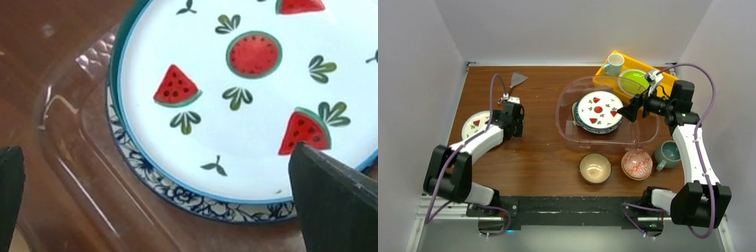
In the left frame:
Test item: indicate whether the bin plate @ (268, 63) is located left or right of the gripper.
Right
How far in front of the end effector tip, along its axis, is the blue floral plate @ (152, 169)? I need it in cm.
About 9.4 cm
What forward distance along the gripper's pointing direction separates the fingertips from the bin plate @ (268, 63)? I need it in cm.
About 14.6 cm
